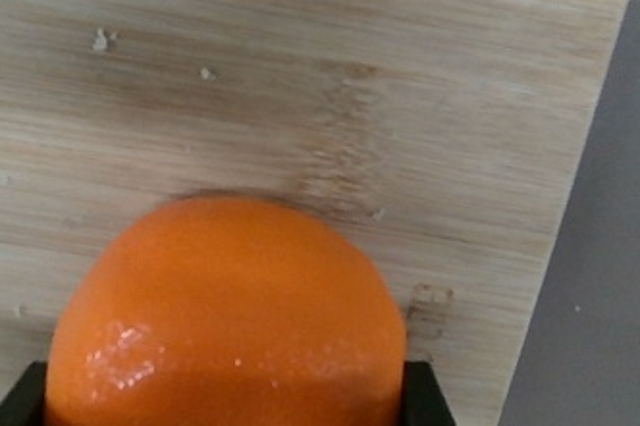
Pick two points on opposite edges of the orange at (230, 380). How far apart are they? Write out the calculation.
Physical size ~ 6.4 cm
Edge pixels: (47, 380), (400, 380)
Size in the image = 400 - 47 = 353 px
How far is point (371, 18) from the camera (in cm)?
16.0
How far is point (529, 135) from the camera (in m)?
0.169
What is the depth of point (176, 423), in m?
0.122
